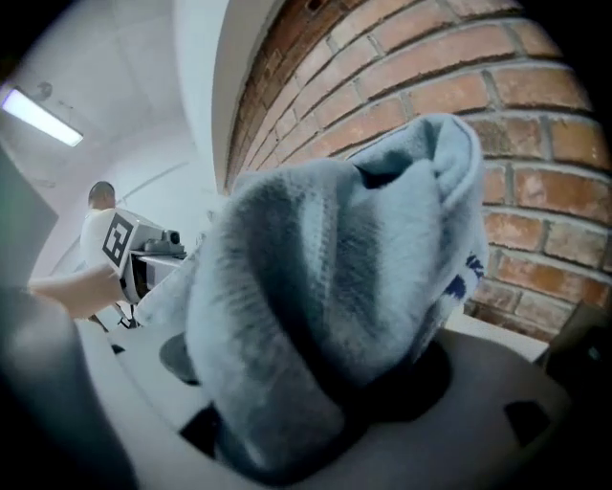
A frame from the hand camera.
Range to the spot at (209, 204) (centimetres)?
roughly 196.8 centimetres
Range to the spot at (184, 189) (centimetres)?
roughly 174.1 centimetres
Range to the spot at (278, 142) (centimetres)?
roughly 40.7 centimetres
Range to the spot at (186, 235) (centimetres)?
roughly 187.3 centimetres
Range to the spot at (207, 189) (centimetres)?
roughly 191.4 centimetres
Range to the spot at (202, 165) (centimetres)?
roughly 179.1 centimetres
